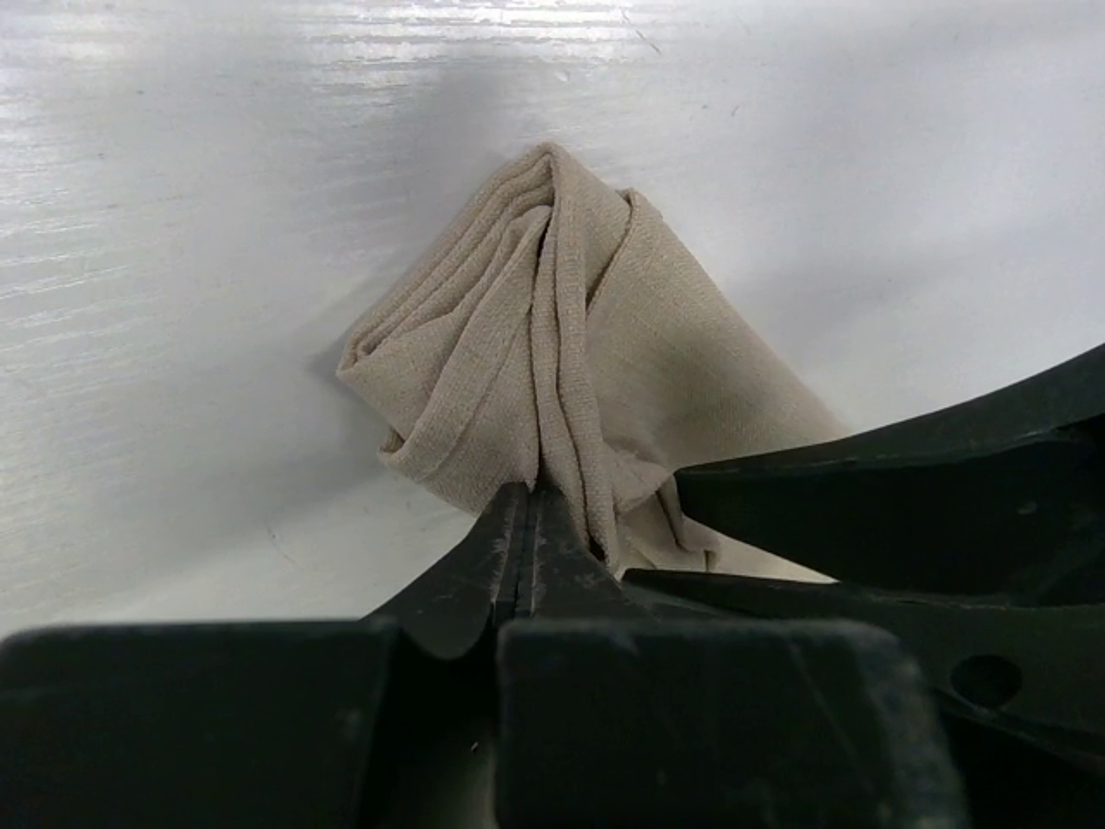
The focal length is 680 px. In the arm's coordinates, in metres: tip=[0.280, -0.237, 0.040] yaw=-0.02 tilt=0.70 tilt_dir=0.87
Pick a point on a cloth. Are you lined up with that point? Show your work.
Cloth: at (558, 341)
Where the gripper would land if lowered vertically: (481, 451)
Error right in the image ≈ 0.007 m
Error up in the image ≈ 0.034 m
Image right, in the arm's axes = (cos(yaw), sin(yaw)) = (cos(-0.02), sin(-0.02)) = (1.000, -0.020)
Image up, in the arm's axes = (-sin(yaw), cos(yaw)) = (0.020, 1.000)
Move = error right * image right + error up * image up = 0.007 * (1.000, -0.020) + 0.034 * (0.020, 1.000) = (0.008, 0.034) m
Target = tip + move = (0.280, -0.237) + (0.008, 0.034) = (0.288, -0.203) m
Distance to move = sqrt(0.008^2 + 0.034^2) = 0.035 m
Lined up (within 0.02 m)? 0.035 >= 0.02, so no
